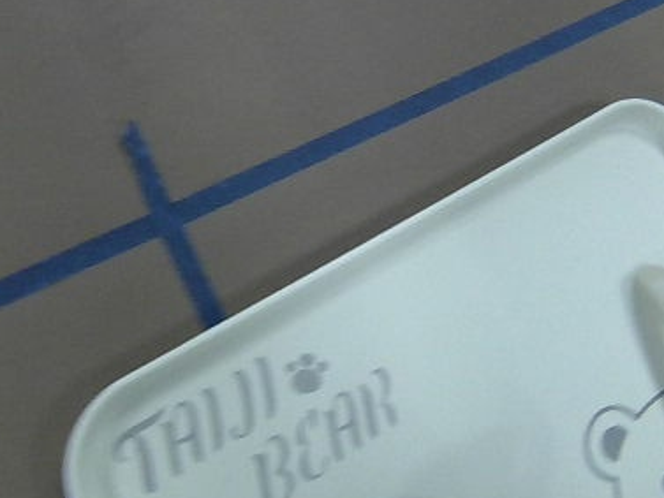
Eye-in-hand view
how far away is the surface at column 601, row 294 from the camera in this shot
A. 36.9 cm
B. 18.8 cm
A
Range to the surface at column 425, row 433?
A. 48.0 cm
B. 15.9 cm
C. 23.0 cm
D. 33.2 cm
D
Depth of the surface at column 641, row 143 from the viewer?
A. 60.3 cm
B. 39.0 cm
B
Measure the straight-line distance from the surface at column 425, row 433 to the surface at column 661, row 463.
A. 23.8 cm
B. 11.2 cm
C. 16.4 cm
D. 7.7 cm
B
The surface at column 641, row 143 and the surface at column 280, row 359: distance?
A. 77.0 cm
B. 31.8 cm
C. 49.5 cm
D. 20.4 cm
D
